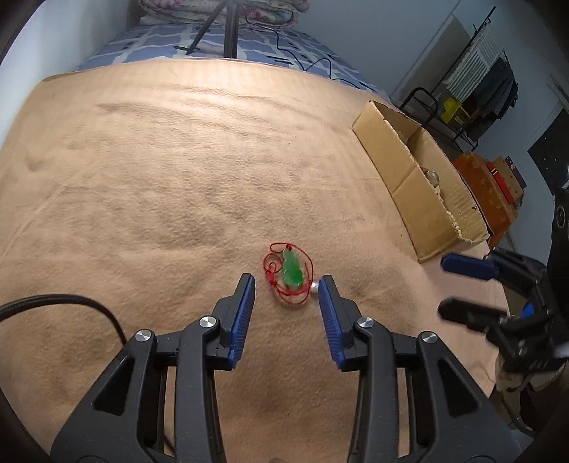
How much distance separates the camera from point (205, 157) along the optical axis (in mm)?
199

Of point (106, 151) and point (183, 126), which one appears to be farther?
point (183, 126)

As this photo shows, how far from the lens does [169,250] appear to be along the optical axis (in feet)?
0.47

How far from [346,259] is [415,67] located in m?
2.36

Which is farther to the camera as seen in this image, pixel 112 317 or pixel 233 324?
pixel 112 317

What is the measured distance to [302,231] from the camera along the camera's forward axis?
0.19 metres

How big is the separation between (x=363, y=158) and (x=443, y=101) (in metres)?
2.34

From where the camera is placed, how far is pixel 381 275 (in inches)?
7.91

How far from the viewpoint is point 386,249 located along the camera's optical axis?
221 millimetres

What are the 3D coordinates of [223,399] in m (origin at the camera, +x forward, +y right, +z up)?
(0.106, -0.040, -0.114)

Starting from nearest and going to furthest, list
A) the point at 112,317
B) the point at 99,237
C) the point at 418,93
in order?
1. the point at 112,317
2. the point at 99,237
3. the point at 418,93

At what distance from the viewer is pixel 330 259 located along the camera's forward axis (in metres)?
0.19

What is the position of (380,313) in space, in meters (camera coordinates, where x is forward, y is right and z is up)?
(0.178, 0.089, -0.082)

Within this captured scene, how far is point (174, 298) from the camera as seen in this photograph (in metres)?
0.13

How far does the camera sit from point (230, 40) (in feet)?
1.02

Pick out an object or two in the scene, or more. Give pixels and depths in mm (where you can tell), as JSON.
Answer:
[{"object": "green pendant", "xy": [292, 271], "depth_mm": 169}, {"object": "black cable", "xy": [70, 298]}, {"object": "small white pearl bead", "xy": [315, 287]}, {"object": "tan blanket", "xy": [160, 185], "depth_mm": 167}]

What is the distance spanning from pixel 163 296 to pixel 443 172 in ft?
1.50

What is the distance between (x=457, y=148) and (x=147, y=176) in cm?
341.7
